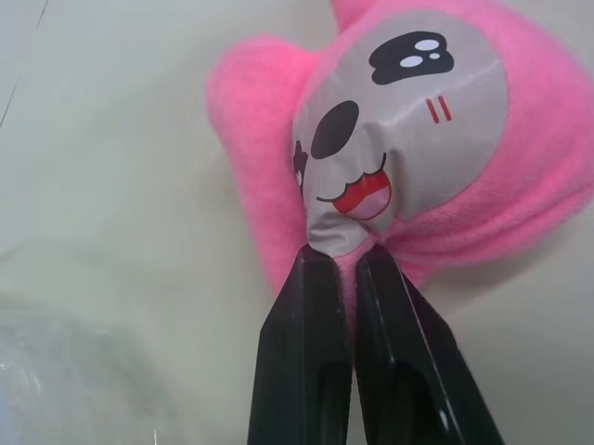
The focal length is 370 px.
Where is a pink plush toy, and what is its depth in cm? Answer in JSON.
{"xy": [432, 136], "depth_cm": 6.9}
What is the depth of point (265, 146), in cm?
10.2
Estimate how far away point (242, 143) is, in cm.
10.4
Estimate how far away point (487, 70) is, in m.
0.071
